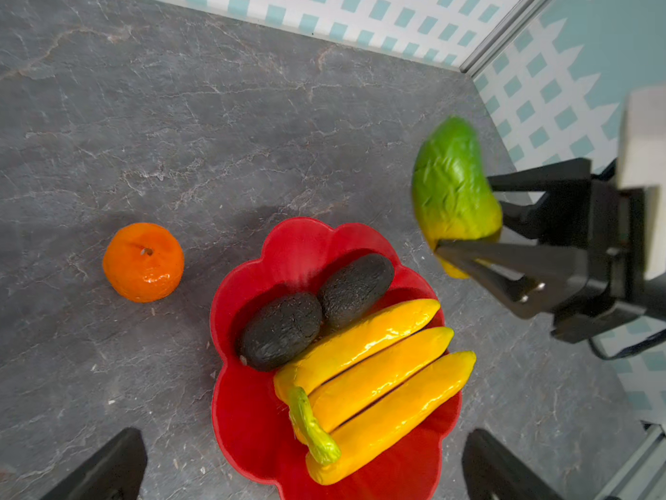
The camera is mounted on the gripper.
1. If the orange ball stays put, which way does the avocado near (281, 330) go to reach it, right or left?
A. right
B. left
B. left
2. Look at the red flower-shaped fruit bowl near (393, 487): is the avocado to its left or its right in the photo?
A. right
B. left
B. left
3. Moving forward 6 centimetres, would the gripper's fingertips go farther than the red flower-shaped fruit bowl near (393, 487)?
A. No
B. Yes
A. No
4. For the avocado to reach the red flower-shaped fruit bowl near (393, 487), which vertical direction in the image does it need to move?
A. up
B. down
B. down
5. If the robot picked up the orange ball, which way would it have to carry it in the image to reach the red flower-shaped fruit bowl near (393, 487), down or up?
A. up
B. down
B. down
